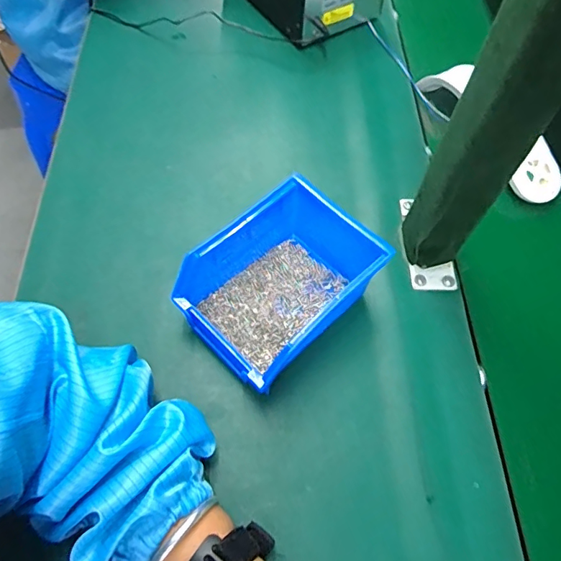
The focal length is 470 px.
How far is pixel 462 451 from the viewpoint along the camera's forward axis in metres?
0.361

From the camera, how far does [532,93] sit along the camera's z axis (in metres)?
0.275

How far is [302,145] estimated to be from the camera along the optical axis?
1.632 feet

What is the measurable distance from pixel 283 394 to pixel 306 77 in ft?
1.201

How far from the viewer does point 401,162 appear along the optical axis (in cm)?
48.6

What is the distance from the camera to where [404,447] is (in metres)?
0.359

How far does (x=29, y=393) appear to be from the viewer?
264 mm

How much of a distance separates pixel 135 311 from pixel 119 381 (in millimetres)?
104

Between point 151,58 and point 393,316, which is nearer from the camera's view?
point 393,316

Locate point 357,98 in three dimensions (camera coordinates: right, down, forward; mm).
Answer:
(85, -201, 524)

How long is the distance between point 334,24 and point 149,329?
42.4 cm

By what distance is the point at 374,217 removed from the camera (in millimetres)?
460

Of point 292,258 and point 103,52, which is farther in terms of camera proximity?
point 103,52

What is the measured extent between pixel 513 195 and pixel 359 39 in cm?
26.9

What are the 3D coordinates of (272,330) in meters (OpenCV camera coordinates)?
(-0.006, 0.041, 0.391)

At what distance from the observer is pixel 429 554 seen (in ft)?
1.073

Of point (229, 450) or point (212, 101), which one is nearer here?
point (229, 450)

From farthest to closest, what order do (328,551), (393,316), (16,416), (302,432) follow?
(393,316), (302,432), (328,551), (16,416)

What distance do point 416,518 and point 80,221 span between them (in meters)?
0.379

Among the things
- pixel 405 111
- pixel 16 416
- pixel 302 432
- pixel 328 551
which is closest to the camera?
pixel 16 416

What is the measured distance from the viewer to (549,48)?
24.9 cm

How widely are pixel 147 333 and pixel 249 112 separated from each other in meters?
0.275

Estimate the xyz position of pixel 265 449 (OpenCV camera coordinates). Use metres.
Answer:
(-0.012, 0.127, 0.358)
